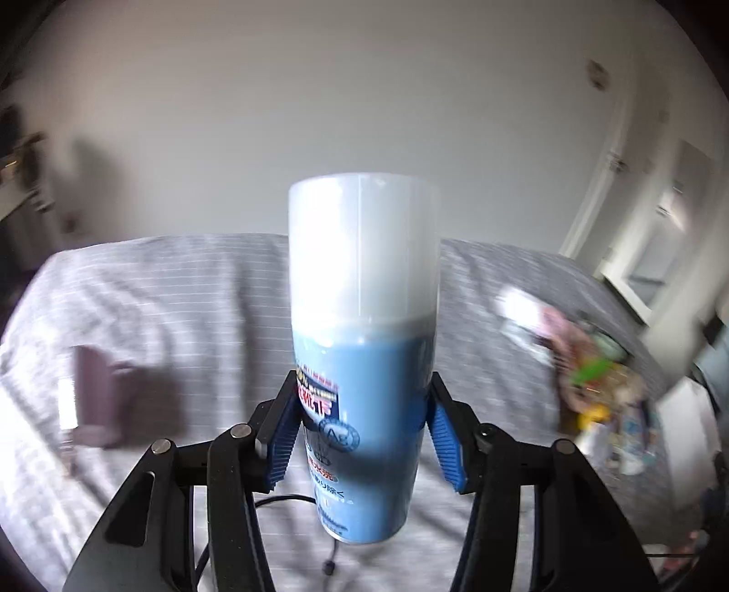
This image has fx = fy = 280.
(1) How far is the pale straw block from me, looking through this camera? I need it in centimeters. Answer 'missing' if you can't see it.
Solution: missing
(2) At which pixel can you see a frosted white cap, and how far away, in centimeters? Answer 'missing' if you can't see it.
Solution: x=364, y=254, 8.1 centimetres
